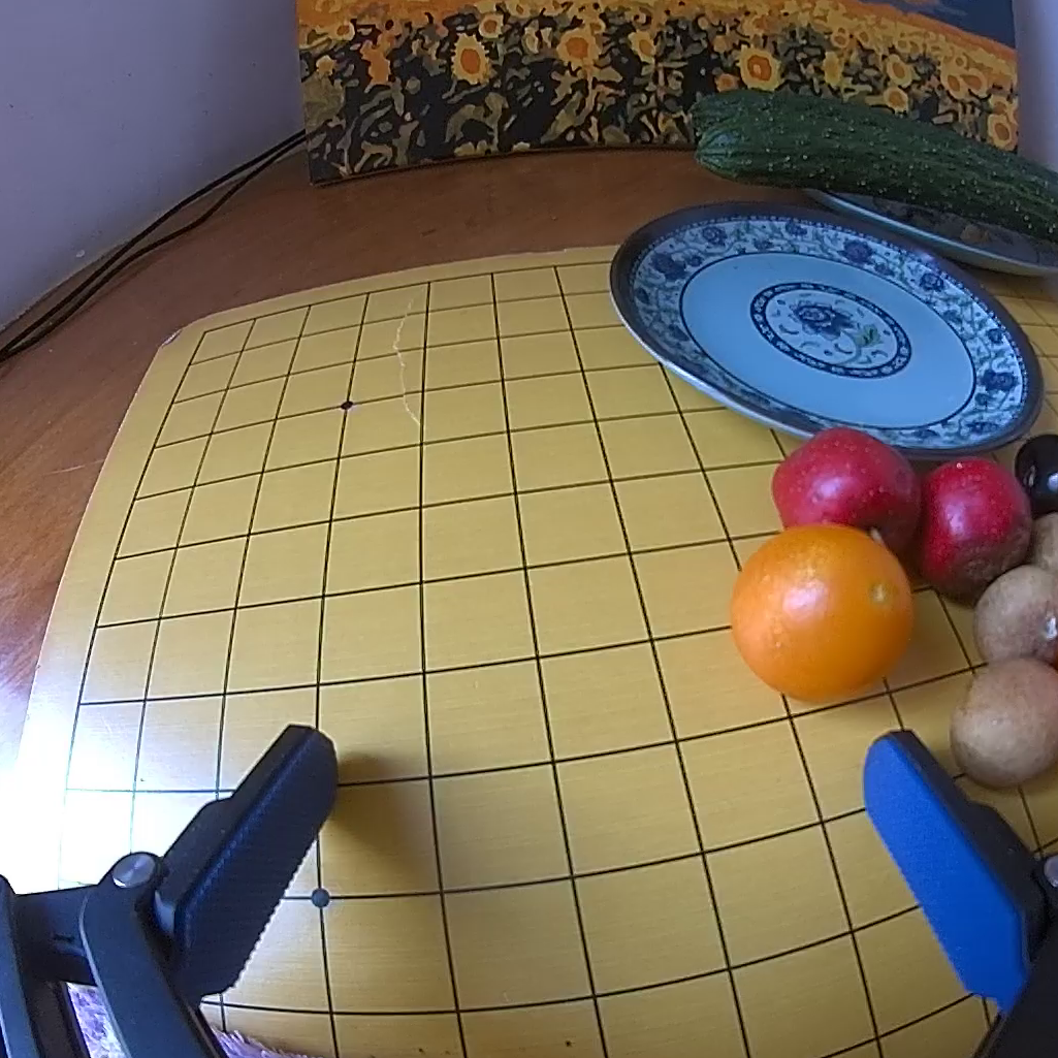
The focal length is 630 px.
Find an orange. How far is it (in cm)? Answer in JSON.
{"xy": [823, 601], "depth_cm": 9.9}
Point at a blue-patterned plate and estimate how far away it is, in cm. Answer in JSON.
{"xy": [800, 317], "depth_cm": 19.7}
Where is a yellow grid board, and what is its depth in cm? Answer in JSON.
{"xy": [421, 513], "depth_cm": 15.1}
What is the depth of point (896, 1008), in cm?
8.3
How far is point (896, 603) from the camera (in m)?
0.098
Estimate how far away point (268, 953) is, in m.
0.089
